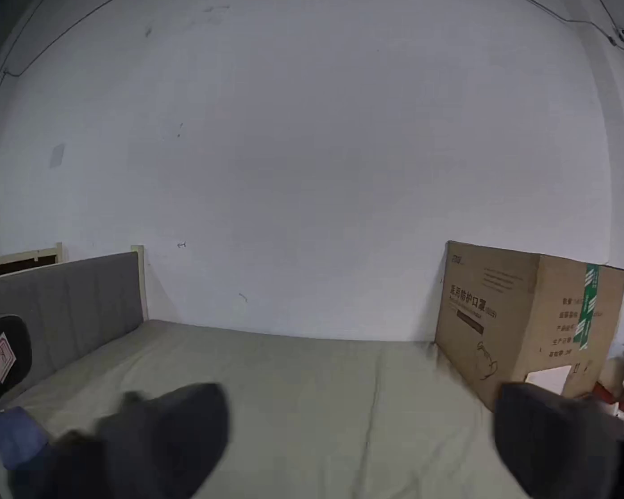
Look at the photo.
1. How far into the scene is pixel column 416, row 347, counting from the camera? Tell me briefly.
The depth of pixel column 416, row 347 is 101.4 centimeters.
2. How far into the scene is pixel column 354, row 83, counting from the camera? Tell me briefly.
The depth of pixel column 354, row 83 is 102.4 centimeters.
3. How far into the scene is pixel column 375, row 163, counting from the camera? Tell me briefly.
The depth of pixel column 375, row 163 is 104.9 centimeters.
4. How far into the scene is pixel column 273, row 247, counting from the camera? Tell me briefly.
The depth of pixel column 273, row 247 is 111.8 centimeters.
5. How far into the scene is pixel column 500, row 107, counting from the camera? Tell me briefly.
The depth of pixel column 500, row 107 is 94.2 centimeters.
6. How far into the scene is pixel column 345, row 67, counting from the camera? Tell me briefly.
The depth of pixel column 345, row 67 is 102.1 centimeters.
